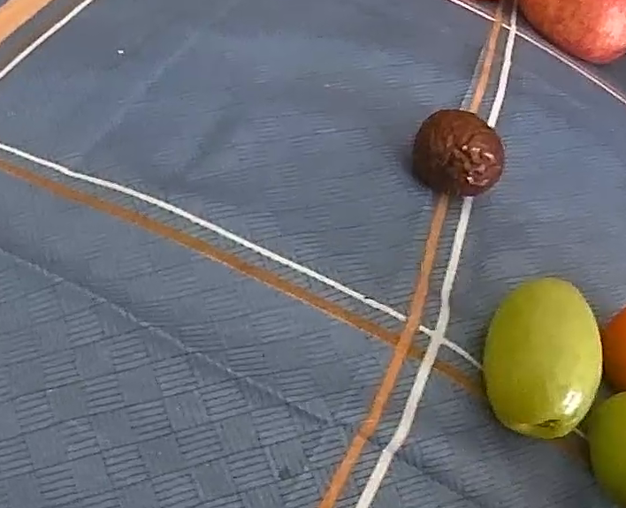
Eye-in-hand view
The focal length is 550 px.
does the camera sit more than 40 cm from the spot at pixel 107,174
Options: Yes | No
No
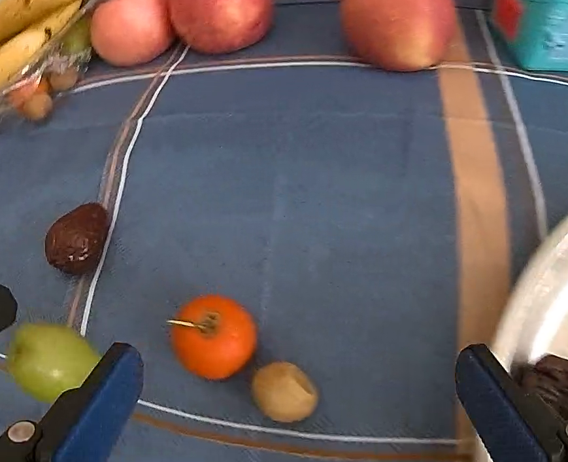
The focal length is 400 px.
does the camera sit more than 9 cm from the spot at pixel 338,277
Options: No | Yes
Yes
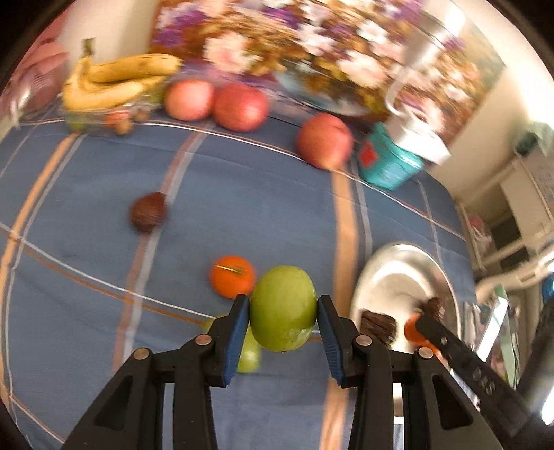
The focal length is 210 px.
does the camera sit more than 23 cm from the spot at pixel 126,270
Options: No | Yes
No
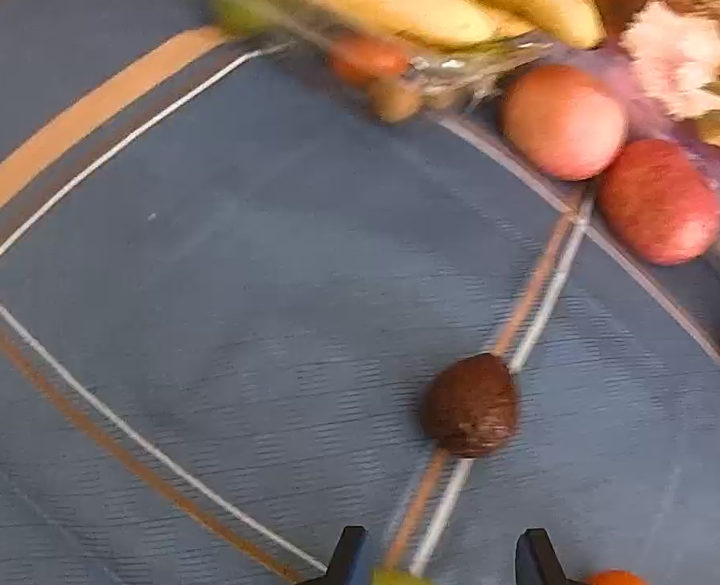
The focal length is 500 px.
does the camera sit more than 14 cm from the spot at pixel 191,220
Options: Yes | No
Yes
